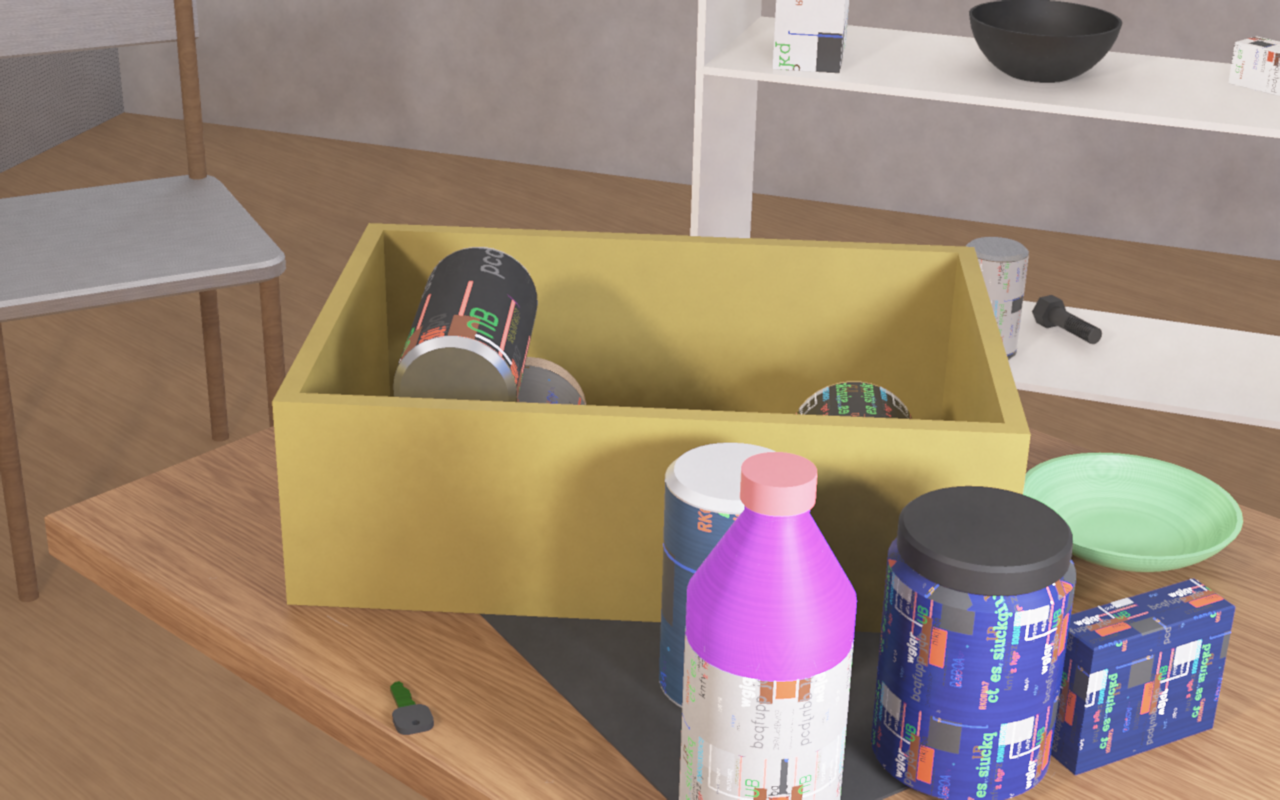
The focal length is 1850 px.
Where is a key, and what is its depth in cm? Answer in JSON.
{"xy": [409, 712], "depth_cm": 89.7}
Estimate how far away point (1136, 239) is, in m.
4.038
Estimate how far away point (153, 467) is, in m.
3.005
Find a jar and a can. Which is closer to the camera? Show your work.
Jar: pixel (973, 643), depth ≈ 80.1 cm
Can: pixel (470, 330), depth ≈ 97.7 cm
Depths: 80.1 < 97.7
Closer: jar
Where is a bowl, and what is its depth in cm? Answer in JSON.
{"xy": [1136, 510], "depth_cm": 109.4}
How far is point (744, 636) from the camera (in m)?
0.726
